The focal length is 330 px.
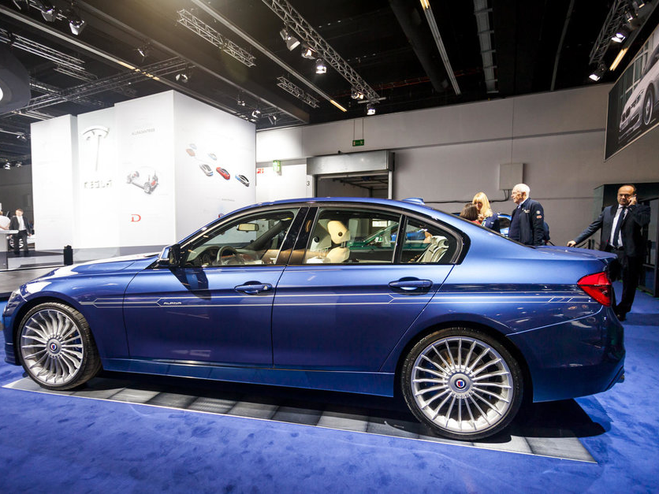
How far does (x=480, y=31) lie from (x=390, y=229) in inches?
227

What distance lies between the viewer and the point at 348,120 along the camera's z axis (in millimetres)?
10000

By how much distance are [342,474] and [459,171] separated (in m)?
8.75

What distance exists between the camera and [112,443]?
67.7 inches

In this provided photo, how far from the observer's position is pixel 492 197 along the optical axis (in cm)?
857

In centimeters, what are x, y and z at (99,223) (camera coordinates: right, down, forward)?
(-660, -68, 974)

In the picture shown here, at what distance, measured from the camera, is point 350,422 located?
190cm

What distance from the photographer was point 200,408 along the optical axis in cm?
205

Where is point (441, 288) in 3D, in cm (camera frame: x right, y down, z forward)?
(56, 21, 167)

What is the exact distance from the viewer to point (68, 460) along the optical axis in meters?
1.60

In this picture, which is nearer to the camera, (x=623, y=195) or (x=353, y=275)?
(x=353, y=275)

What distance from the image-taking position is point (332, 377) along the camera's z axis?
183 cm

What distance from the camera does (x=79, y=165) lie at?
1025cm

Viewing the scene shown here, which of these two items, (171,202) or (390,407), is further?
(171,202)

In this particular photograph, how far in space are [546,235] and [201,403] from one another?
3954mm

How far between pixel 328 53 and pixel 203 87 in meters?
4.05

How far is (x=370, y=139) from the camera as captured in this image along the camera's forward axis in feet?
32.2

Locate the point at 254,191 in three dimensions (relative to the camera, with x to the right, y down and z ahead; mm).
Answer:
(-2302, -1694, 10315)

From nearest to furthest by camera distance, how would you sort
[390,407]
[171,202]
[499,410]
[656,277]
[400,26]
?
[499,410]
[390,407]
[656,277]
[400,26]
[171,202]

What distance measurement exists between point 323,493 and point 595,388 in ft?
4.48

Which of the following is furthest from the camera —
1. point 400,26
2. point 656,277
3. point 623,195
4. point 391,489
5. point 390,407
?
point 400,26

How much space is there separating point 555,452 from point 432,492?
28.8 inches

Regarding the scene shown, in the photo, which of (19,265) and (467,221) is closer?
(467,221)
